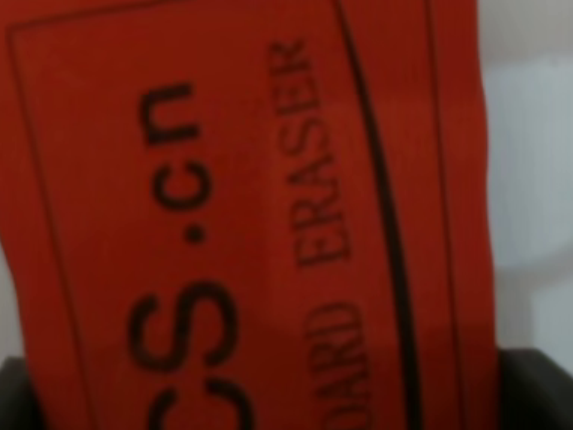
How far from the camera would you say the eraser at pixel <229, 184> is?
A) 1.0 in
B) 4.3 in
C) 0.5 in
D) 2.1 in
B) 4.3 in
What distance is the spot at <125, 118> from the camera at?
A) 7.4 in
B) 2.3 in
C) 4.1 in
D) 13.3 in
C) 4.1 in
Is the spot at <274, 118> more remote from the camera than the spot at <500, 160>?
A) Yes
B) No
B) No
What is the Euclidean distance between the eraser at pixel <229, 184> and the spot at <125, 118>?
0.6 in
Checking: how far is the spot at <239, 390> from my camera right now?
A) 2.7 in
B) 4.6 in
B) 4.6 in
distance camera the spot at <232, 408>
A) 8.9 in
B) 4.6 in
B) 4.6 in
Depth of the spot at <294, 136> from the viewer?
A) 0.5 in
B) 2.0 in
C) 1.0 in
D) 4.3 in
D) 4.3 in
